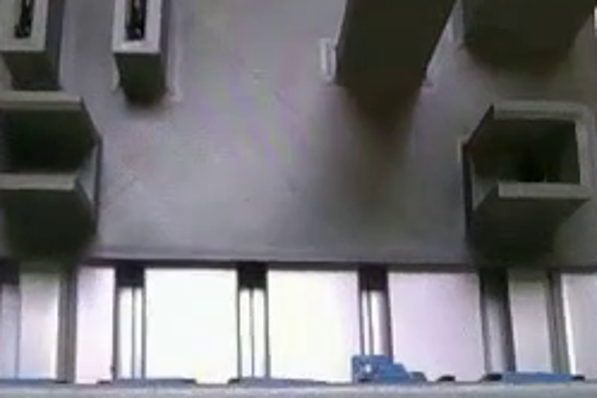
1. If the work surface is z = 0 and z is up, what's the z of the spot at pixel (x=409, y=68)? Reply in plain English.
Its height is 17 mm.
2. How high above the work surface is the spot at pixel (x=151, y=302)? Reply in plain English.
Its height is 0 mm.
